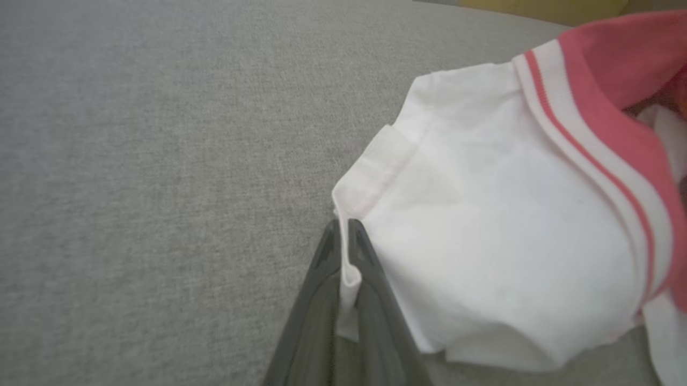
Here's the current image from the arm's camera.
> Of the spot at pixel <163, 302> and the spot at pixel <174, 156>, which sits deeper in the scene?
(a) the spot at pixel <174, 156>
(b) the spot at pixel <163, 302>
a
> Camera distance of the spot at pixel <364, 160>?
(a) 6 centimeters
(b) 21 centimeters
(c) 3 centimeters
(d) 11 centimeters
d
> Distance between the spot at pixel <205, 261> and the spot at pixel <261, 351> please
(a) 3 centimeters
(b) 1 centimeter
(c) 2 centimeters
a
